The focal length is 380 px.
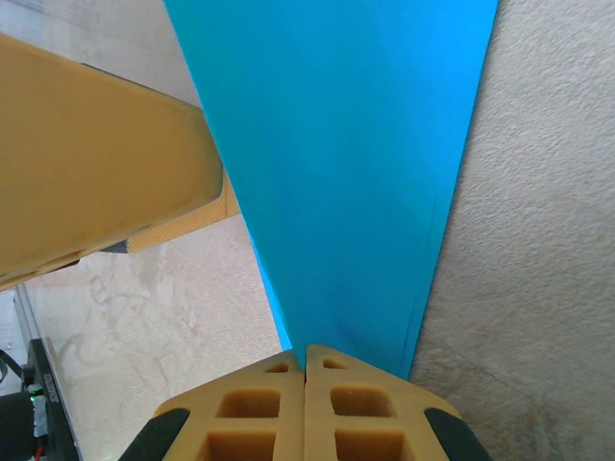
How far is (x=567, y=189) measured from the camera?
69 millimetres

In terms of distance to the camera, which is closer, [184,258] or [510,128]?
[510,128]

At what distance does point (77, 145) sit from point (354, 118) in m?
0.067

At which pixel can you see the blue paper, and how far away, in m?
[346,173], 0.101 m

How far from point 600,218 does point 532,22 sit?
40 mm

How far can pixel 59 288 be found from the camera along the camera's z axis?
0.372 metres

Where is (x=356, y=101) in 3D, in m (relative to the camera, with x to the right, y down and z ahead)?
(0.014, -0.033, 0.099)

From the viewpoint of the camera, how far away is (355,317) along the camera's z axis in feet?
0.327

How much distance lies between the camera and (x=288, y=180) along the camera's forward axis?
0.108 m

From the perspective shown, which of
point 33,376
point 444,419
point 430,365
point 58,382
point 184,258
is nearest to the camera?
point 444,419

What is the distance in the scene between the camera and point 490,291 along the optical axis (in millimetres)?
78

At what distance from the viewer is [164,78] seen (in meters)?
0.198

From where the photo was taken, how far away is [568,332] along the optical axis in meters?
0.068

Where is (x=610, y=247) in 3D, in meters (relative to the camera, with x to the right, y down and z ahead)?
(0.052, 0.003, 0.064)

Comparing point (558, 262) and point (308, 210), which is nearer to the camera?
point (558, 262)

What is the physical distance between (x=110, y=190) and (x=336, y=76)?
69 mm

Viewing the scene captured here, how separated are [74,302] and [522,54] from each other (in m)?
0.363

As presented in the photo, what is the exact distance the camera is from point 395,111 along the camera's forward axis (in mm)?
93
